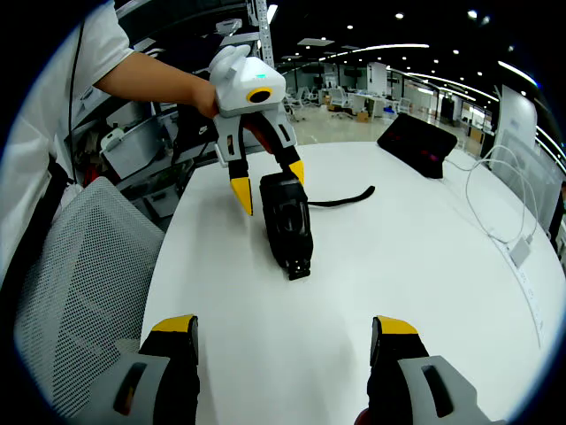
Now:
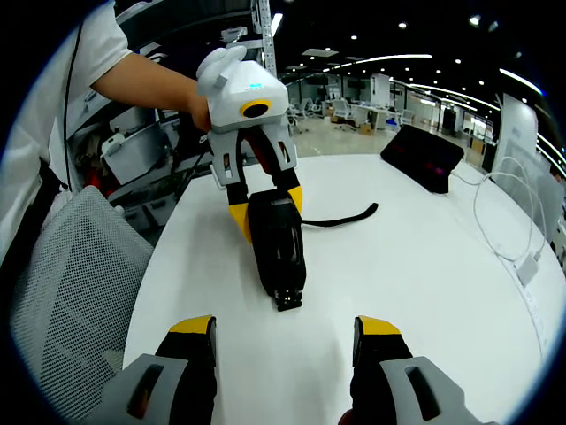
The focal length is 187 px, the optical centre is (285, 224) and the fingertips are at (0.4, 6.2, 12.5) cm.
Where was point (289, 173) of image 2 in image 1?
[290, 150]
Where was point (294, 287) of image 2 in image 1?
[303, 258]
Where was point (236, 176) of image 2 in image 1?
[238, 154]
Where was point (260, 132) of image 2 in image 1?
[261, 117]
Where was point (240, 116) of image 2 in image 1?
[246, 101]
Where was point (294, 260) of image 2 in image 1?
[302, 233]
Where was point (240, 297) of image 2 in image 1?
[252, 271]
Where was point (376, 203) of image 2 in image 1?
[373, 186]
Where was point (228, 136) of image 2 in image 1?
[232, 120]
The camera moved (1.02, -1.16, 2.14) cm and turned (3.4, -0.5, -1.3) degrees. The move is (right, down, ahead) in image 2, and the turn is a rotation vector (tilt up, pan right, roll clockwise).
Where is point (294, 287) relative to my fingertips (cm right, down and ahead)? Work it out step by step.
In image 1: (303, 258)
Lens distortion: too large to triangulate
Estimated depth: about 16.7 cm
Right of the camera: about 0.9 cm
Down from the camera: about 5.9 cm
From the fingertips = (right, down, depth) - fingertips = (0.9, 5.9, 16.7) - (0.4, 6.2, 12.5) = (0.5, -0.3, 4.2) cm
Between the fingers? no
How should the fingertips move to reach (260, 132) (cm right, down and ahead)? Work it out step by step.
In image 1: (261, 117)
Lens distortion: too large to triangulate
Estimated depth: about 19.5 cm
Right of the camera: about -2.9 cm
Down from the camera: about -10.5 cm
From the fingertips = (right, down, depth) - fingertips = (-2.9, -10.5, 19.5) - (0.4, 6.2, 12.5) = (-3.3, -16.7, 7.0) cm
Between the fingers? no
